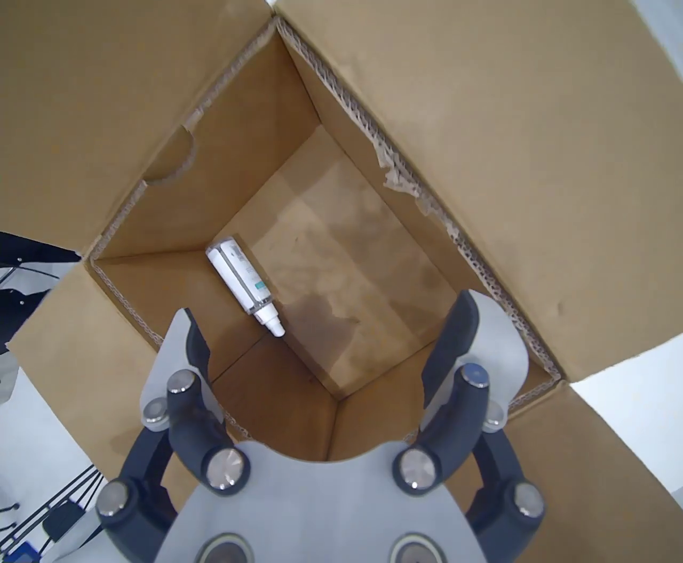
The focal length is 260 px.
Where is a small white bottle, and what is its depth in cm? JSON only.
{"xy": [226, 255], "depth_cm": 30.7}
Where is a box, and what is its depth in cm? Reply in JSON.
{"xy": [162, 129], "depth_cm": 16.0}
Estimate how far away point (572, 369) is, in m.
0.154
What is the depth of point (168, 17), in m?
0.120
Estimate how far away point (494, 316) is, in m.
0.088
